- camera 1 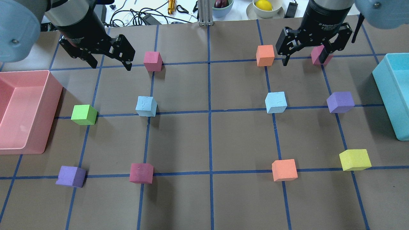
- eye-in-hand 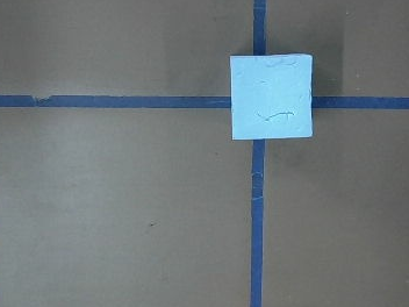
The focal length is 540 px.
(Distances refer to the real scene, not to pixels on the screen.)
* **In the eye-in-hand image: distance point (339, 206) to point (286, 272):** 0.078 meters
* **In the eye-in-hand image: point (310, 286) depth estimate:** 0.485 meters
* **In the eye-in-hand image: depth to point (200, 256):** 0.485 meters
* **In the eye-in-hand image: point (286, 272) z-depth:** 0.484 meters
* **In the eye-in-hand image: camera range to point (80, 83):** 0.458 meters
